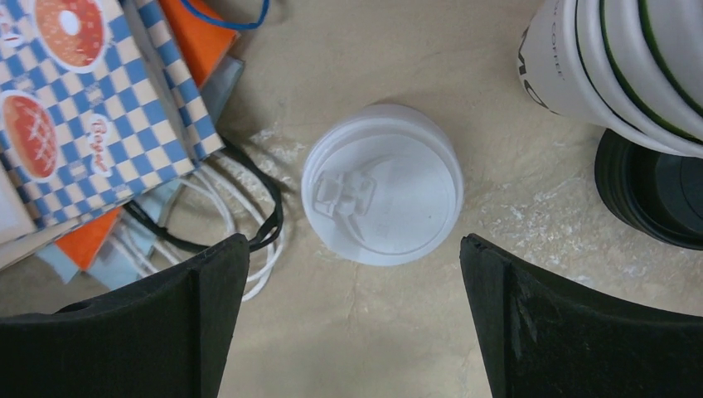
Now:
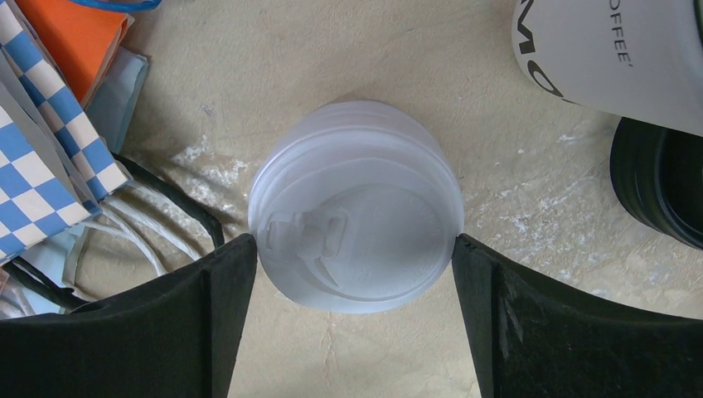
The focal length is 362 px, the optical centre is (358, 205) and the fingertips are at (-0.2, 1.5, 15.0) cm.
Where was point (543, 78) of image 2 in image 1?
[533, 93]
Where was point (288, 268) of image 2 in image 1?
[329, 220]
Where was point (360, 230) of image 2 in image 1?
[385, 193]
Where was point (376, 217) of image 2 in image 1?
[399, 184]
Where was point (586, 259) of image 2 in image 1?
[573, 249]
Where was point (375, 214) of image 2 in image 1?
[397, 182]
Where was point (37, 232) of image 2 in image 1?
[156, 178]
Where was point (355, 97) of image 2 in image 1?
[391, 101]
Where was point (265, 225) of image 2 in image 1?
[316, 181]
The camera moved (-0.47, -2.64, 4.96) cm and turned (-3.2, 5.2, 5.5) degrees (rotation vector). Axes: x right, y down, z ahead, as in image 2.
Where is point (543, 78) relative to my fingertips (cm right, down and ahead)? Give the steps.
Match in image 1: (533, 93)
Lens distortion: small
Corrected for the turn = (533, 93) rotated by (3.2, -5.2, -5.5) degrees = (485, 61)
Shift in x = 485 - 543 = -58 px
Pixels from centre = 485 - 358 = 127 px
Depth = (focal length * move right - pixels from centre * move ahead) / shift = (362 * (-0.47) - 127 * 4.96) / (-58) = (-170.14 - 629.92) / (-58) = -800.06 / (-58) = 13.8 cm
Right of the camera ~ 7.2 cm
Down from the camera ~ -4.9 cm
Offset = (right, down, depth) - fingertips = (7.2, -4.9, 13.8) - (-0.2, 1.5, 15.0) = (7.4, -6.4, -1.2) cm
Is that point where the fingertips would close? no
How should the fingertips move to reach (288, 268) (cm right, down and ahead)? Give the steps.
Match in image 1: (329, 220)
Lens distortion: small
Corrected for the turn = (329, 220) rotated by (3.2, -5.2, -5.5) degrees = (296, 204)
Shift in y = 204 - 268 = -64 px
Pixels from centre = 204 - 205 = -1 px
Depth = (focal length * move down - pixels from centre * move ahead) / shift = (362 * (-2.64) - (-1) * 4.96) / (-64) = (-955.68 - (-4.96)) / (-64) = -950.72 / (-64) = 14.9 cm
Right of the camera = (x - centre x) * depth / focal length = (288 - 358) * 14.9 / 362 = -2.9 cm
Down from the camera = (y - centre y) * depth / focal length = (268 - 205) * 14.9 / 362 = 2.6 cm
Offset = (right, down, depth) - fingertips = (-2.9, 2.6, 14.9) - (-0.2, 1.5, 15.0) = (-2.7, 1.1, -0.1) cm
Is that point where the fingertips would close? maybe
